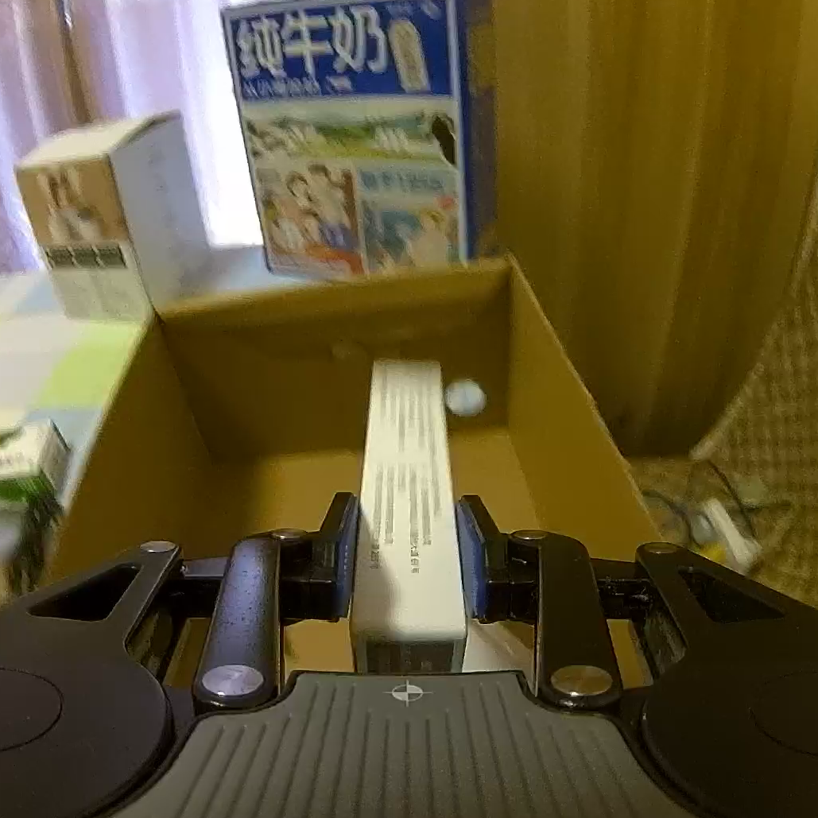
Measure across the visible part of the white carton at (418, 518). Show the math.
Real span ≈ 2.0 cm
Edges: (361, 518), (455, 518)
Span in pixels = 455 − 361 = 94 px
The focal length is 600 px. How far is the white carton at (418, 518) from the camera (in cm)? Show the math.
Distance from the camera = focal length × real span ÷ span in pixels = 600 × 2.0 ÷ 94 = 12.8 cm
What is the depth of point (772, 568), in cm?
60.7
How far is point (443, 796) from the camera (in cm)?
4.2
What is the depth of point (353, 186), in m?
0.506
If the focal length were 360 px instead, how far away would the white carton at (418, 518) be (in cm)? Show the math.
Distance from the camera = focal length × real span ÷ span in pixels = 360 × 2.0 ÷ 94 = 7.7 cm
